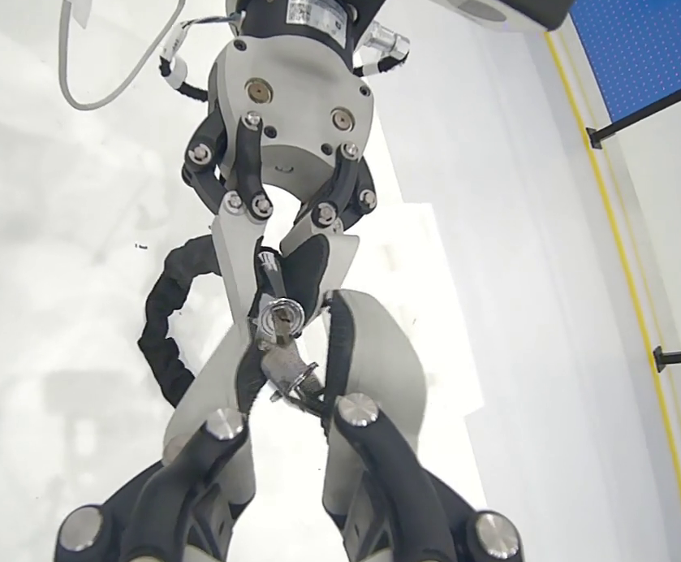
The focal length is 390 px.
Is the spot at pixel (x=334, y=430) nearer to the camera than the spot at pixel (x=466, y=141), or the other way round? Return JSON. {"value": "spot at pixel (x=334, y=430)"}
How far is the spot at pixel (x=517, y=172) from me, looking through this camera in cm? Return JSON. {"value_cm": 199}
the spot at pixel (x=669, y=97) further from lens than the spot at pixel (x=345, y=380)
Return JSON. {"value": true}
